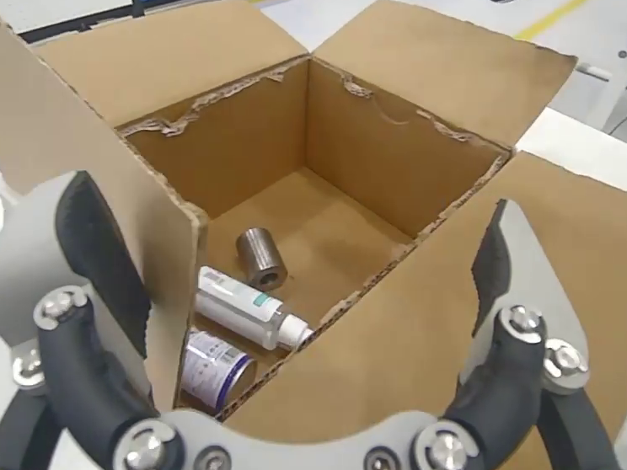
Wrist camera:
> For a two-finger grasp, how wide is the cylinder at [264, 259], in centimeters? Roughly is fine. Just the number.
4
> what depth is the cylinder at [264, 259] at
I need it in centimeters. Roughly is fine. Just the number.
38
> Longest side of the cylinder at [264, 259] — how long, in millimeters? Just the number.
64
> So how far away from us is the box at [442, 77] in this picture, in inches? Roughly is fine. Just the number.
15
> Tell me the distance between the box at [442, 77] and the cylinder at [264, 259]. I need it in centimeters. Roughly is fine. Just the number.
24
